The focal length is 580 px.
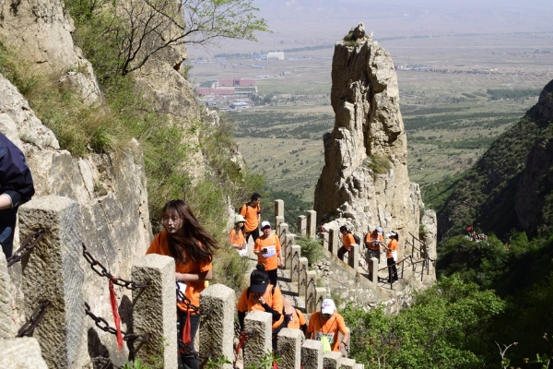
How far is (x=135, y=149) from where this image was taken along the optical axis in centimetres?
713

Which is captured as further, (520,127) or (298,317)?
(520,127)

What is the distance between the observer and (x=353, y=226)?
20.3 meters

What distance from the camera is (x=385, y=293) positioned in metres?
17.1

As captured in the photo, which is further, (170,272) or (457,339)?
(457,339)

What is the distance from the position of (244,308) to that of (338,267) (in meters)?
9.84

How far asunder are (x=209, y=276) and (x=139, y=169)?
2384 millimetres

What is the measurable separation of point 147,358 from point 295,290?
9066mm

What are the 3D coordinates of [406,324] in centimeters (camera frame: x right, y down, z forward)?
(293, 313, 1302)

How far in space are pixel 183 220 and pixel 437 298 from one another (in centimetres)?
1402

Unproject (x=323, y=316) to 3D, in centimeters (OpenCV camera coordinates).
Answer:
(62, 177, 778)

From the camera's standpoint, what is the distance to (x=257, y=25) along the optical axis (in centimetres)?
1243

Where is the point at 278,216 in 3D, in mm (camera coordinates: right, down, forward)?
(62, 856, 15625)

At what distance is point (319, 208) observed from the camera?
23.7 meters

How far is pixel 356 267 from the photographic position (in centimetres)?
1620

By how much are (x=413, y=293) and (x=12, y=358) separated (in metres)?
16.7

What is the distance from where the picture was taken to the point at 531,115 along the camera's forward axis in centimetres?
7644

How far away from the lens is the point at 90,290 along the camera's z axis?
458cm

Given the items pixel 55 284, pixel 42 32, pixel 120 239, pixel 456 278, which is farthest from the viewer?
pixel 456 278

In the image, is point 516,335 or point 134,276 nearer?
point 134,276

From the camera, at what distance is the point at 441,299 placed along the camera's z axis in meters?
17.0

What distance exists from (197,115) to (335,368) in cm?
987

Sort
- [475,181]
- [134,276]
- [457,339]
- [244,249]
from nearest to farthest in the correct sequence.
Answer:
1. [134,276]
2. [244,249]
3. [457,339]
4. [475,181]
